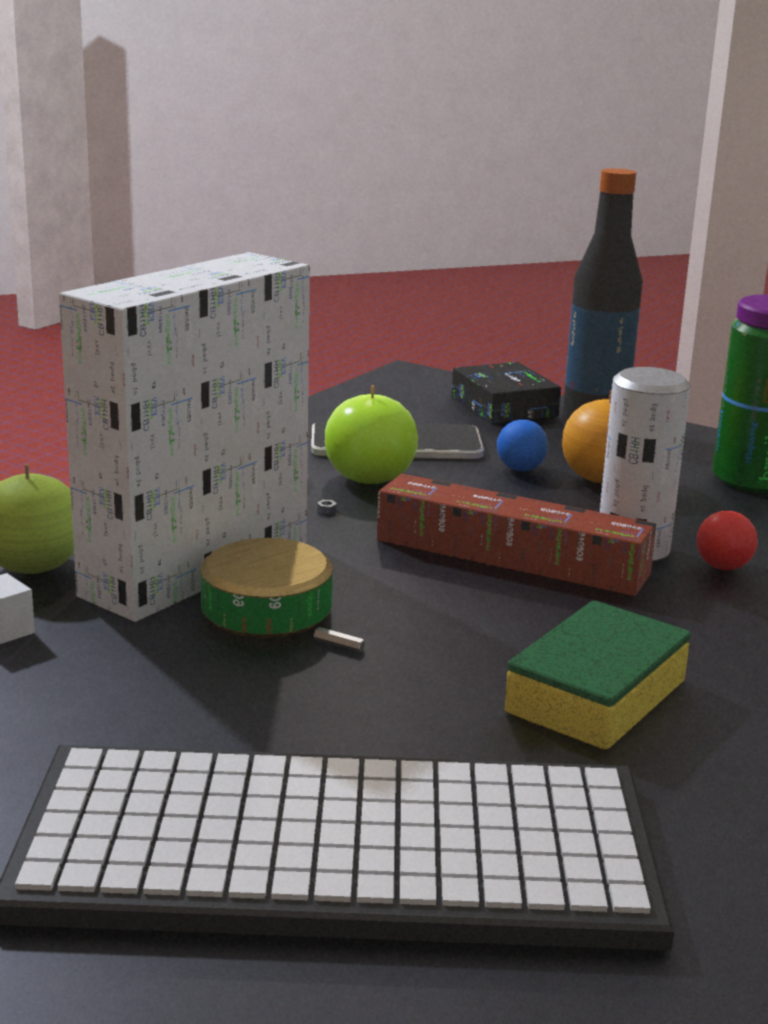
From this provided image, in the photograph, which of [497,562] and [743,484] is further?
[743,484]

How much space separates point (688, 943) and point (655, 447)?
41.4 cm

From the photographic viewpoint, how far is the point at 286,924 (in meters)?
0.608

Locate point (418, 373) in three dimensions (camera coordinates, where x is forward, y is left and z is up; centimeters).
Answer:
(140.9, -3.5, 14.1)

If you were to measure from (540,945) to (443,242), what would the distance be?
453.0 centimetres

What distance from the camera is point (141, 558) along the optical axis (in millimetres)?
873

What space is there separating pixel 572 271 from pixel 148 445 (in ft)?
14.299

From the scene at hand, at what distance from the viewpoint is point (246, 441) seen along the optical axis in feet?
3.033

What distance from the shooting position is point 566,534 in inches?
37.36

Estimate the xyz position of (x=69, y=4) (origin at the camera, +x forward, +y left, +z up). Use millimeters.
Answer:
(3898, 886, 1430)

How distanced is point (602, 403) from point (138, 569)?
43.2cm

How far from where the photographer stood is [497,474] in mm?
1150

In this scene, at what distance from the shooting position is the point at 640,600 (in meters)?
0.938

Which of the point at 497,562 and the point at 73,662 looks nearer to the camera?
the point at 73,662

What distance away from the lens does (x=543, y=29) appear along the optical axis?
483.0cm

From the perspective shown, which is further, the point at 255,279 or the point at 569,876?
the point at 255,279

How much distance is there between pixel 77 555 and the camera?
2.957ft
